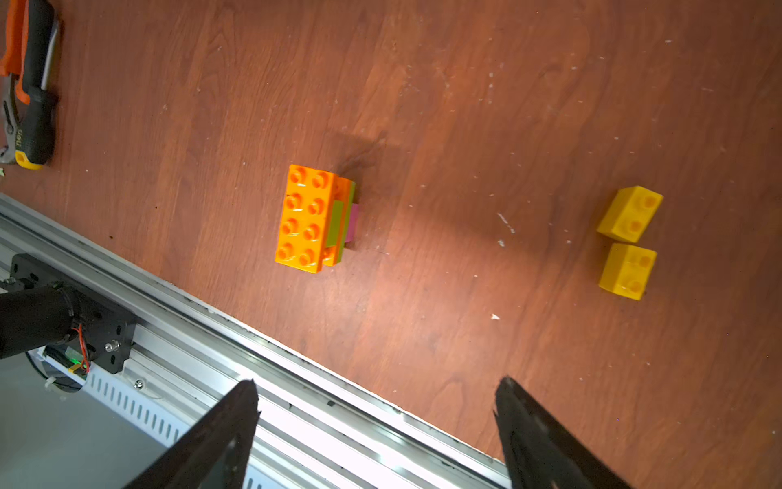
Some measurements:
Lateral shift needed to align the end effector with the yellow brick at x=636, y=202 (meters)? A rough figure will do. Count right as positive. +0.17
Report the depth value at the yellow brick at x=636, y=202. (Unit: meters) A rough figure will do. 0.18
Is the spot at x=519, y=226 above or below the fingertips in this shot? above
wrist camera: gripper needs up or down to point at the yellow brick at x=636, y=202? up
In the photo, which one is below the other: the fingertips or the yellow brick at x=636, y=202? the fingertips
